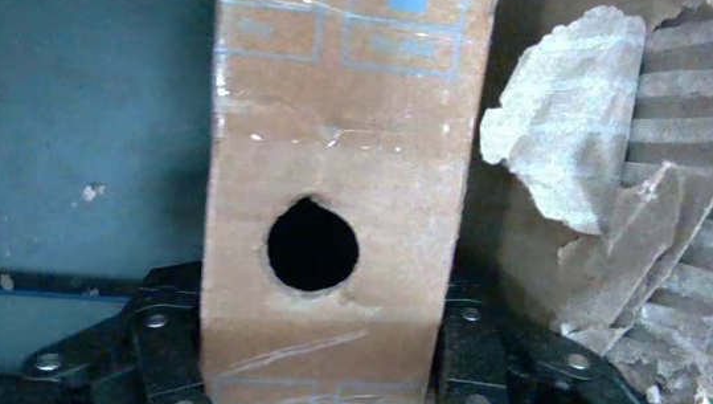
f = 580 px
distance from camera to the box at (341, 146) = 10.5 cm
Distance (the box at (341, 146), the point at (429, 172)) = 1.7 cm
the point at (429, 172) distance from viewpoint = 10.9 cm
